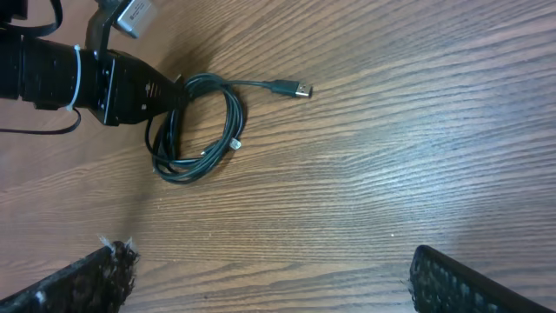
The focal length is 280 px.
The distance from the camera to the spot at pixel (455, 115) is 0.210 meters.
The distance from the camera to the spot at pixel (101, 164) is 0.464 meters.
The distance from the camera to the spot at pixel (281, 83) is 0.281 meters.
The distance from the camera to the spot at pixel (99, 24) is 0.260 meters.
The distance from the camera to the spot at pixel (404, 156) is 0.225 meters.
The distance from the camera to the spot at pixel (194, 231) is 0.335 meters.
